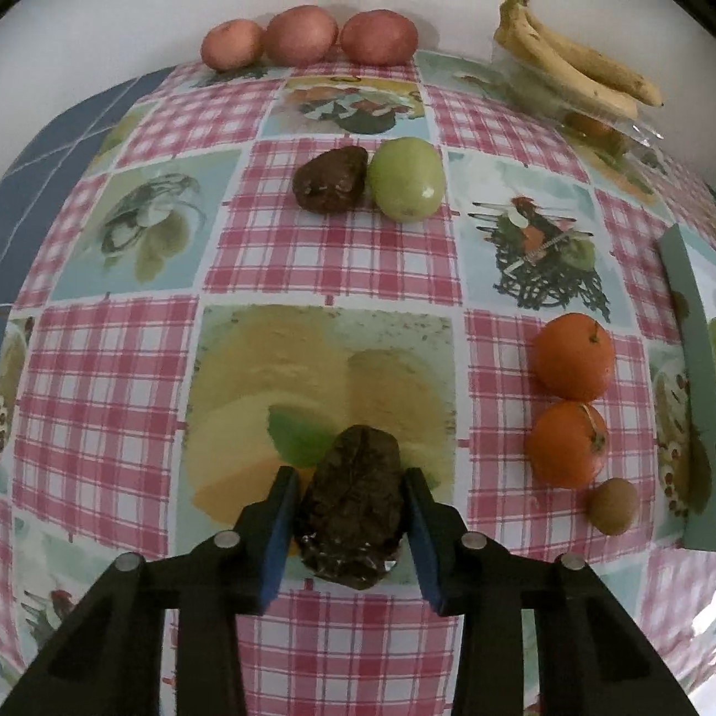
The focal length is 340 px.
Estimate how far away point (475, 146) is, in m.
0.180
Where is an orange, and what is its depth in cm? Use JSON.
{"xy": [574, 354], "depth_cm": 11.3}
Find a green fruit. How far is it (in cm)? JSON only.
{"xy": [405, 172], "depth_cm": 13.2}
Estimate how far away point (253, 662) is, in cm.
10.6
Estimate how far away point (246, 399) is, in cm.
13.8
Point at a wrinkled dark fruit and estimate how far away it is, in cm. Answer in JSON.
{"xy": [347, 520], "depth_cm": 9.5}
